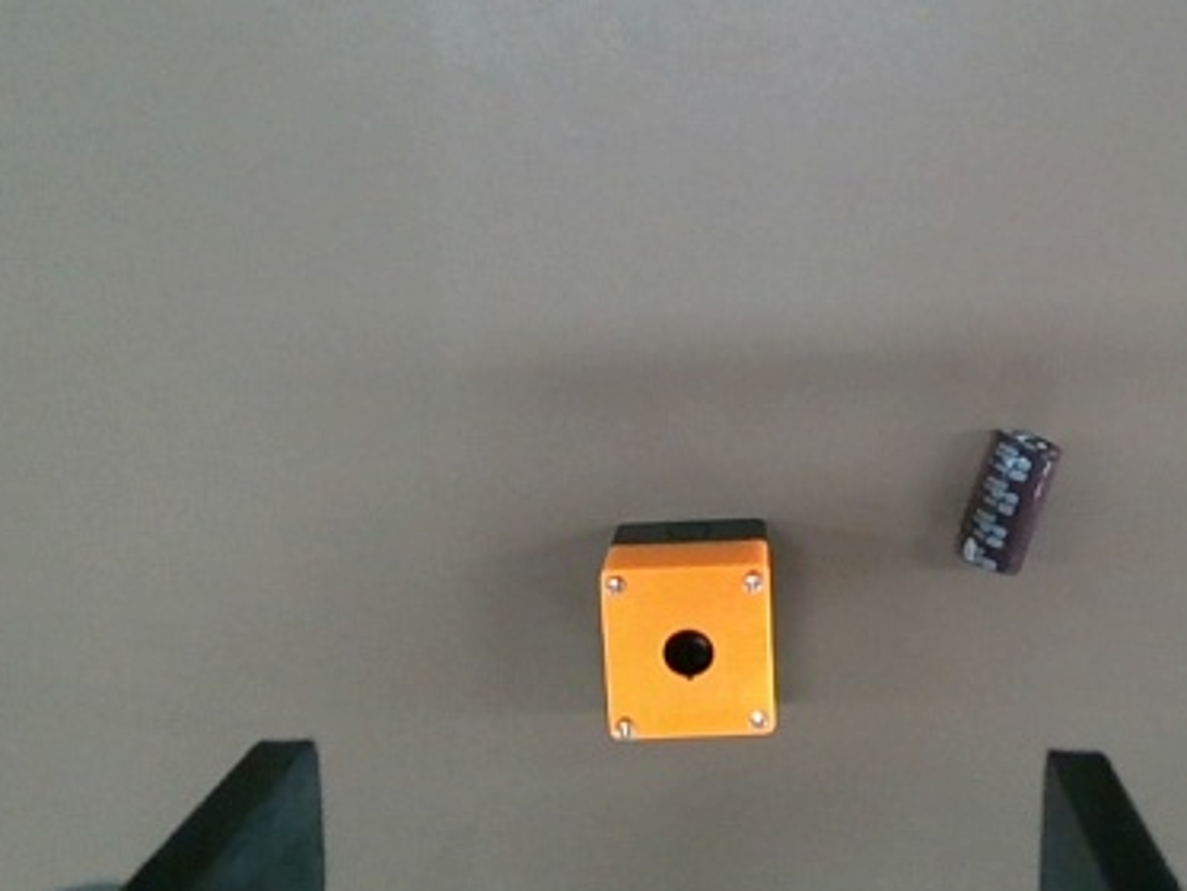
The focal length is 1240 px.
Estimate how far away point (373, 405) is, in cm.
56.4
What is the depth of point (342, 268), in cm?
55.3
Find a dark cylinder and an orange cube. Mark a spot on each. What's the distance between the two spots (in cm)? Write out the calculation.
Dark cylinder: at (1013, 498), depth ≈ 55.2 cm
Orange cube: at (692, 638), depth ≈ 53.7 cm
Gap across the image ≈ 15.5 cm
Depth gap = 55.2 − 53.7 = 1.5 cm
Total distance = √(gap across the image² + depth gap²) = √(15.5² + 1.5²) = 15.6 cm
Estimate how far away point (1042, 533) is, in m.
0.582
